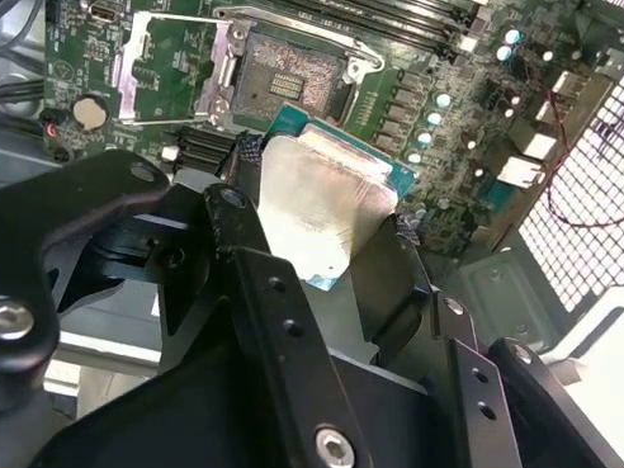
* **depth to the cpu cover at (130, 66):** 24.7 cm
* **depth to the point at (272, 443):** 6.3 cm
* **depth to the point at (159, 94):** 30.4 cm
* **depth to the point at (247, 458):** 6.4 cm
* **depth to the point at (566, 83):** 29.2 cm
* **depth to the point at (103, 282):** 10.1 cm
